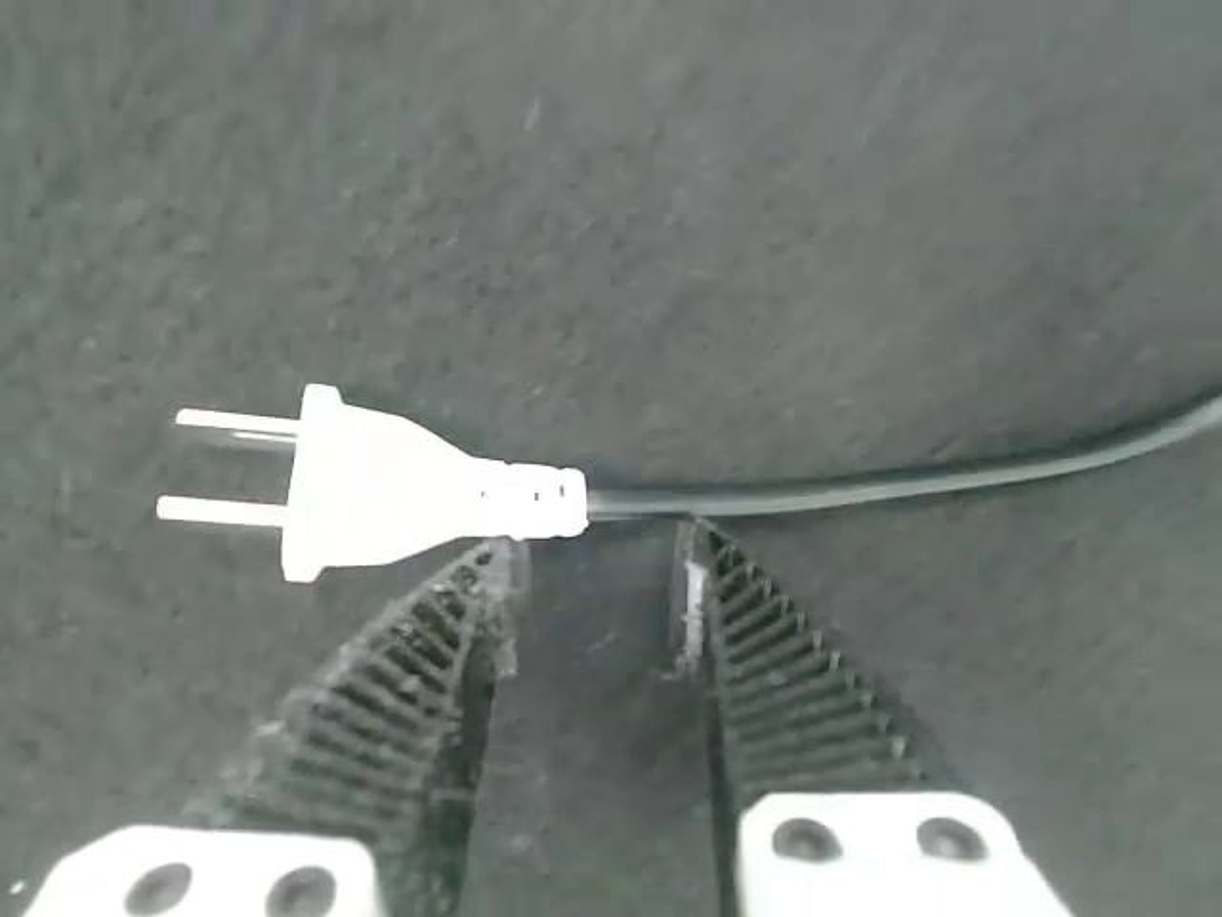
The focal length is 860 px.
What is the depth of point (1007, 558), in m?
0.140
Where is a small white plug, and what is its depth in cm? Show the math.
Pixel: (384, 491)
Opposite edges: (355, 408), (382, 562)
Size in pixels = √((382 - 355)² + (562 - 408)²) = 156 px
Physical size ≈ 2.2 cm
Depth = focal length · physical size / size in pixels = 860 · 2.2 / 156 = 12.1 cm
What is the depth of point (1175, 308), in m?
0.131
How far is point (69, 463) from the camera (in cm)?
11.6
